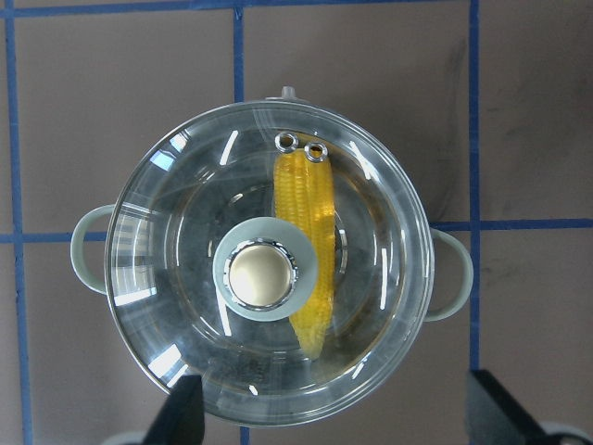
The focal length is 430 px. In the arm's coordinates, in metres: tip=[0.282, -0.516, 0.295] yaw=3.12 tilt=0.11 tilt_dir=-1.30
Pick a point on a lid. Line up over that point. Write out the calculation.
Lid: at (269, 259)
Spot straight below the gripper: (321, 295)
Offset right in the image ≈ -0.033 m
Offset up in the image ≈ 0.038 m
Image right, in the arm's axes = (cos(yaw), sin(yaw)) = (cos(3.12), sin(3.12)) = (-1.000, 0.022)
Image up, in the arm's axes = (-sin(yaw), cos(yaw)) = (-0.022, -1.000)
Move = offset right × image right + offset up × image up = -0.033 × (-1.000, 0.022) + 0.038 × (-0.022, -1.000) = (0.032, -0.039) m
New position = tip + move = (0.282, -0.516) + (0.032, -0.039) = (0.314, -0.555) m
Distance to move = √(0.032² + (-0.039)²) = 0.050 m
Lined up before the move (within 0.02 m)? 0.050 ≥ 0.02, so no
